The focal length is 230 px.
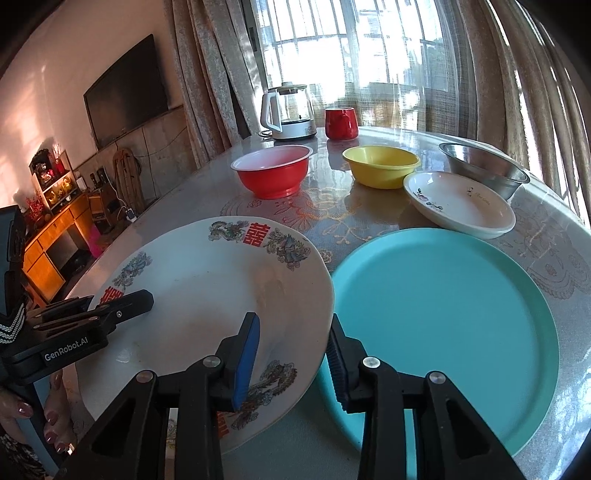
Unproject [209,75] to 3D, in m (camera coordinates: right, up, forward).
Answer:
(-0.370, 0.829, 0.737)

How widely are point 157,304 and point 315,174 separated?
300mm

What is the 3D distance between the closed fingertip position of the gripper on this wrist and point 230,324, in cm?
5.2

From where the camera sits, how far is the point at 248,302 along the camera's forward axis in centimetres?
16.5

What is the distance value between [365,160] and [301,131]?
32.3 cm

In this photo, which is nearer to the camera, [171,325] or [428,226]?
[171,325]

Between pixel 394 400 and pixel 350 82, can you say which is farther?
pixel 350 82

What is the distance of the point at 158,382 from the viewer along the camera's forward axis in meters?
0.06

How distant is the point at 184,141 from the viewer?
3.950 ft

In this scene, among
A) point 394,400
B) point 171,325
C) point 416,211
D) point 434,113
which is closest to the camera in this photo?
point 394,400

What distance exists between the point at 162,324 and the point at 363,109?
1119mm

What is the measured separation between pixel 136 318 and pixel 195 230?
100 mm

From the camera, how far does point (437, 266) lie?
163mm

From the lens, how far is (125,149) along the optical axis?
1.27 metres

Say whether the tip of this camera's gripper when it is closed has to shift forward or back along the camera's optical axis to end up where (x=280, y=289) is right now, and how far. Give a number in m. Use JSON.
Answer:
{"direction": "forward", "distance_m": 0.024}

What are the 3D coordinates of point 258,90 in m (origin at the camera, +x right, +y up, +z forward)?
(-0.154, 0.791, 0.854)

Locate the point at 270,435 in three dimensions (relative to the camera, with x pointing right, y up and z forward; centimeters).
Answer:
(-1.1, -9.7, 9.6)

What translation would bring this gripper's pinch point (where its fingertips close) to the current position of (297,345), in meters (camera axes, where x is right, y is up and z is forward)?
(0.002, -0.007, -0.022)

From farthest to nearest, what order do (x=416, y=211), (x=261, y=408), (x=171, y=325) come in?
1. (x=416, y=211)
2. (x=171, y=325)
3. (x=261, y=408)

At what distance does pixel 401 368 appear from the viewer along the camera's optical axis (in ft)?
0.36

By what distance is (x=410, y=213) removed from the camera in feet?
0.77

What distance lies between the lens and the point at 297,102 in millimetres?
552

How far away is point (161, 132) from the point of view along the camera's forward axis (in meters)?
1.17

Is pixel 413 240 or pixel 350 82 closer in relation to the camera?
pixel 413 240

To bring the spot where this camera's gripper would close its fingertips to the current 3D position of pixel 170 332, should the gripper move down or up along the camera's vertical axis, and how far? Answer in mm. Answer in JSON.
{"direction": "down", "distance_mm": 23}

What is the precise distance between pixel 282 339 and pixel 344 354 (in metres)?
0.05

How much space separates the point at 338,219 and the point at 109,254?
1.131 ft
